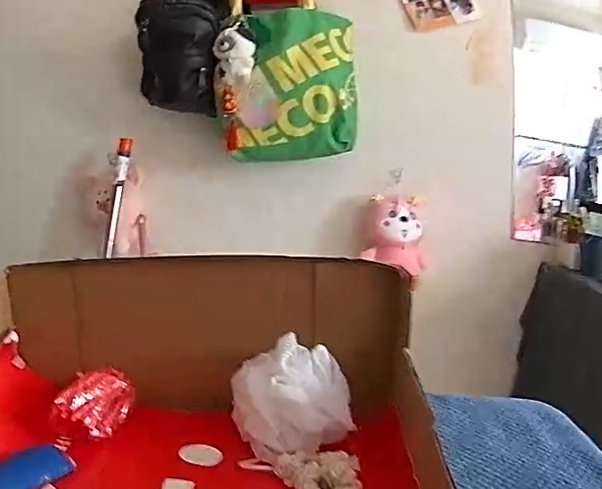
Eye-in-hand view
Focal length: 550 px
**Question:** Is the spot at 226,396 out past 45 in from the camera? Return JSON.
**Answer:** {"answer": false}

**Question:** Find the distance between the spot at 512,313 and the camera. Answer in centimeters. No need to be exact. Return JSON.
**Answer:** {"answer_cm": 147}

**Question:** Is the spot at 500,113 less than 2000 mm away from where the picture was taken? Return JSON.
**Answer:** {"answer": true}

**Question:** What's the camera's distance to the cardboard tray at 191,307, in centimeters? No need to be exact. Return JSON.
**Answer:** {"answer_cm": 45}

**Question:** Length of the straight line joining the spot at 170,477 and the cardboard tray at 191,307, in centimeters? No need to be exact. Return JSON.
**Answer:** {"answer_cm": 15}

